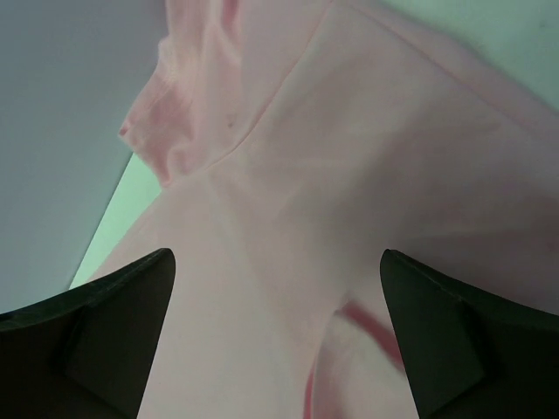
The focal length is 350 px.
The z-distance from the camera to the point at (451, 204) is 13.3 cm.
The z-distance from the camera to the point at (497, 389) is 6.8 cm.
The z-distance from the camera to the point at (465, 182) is 12.8 cm.
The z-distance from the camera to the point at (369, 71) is 14.8 cm.
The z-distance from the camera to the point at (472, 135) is 12.5 cm.
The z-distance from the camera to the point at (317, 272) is 18.1 cm.
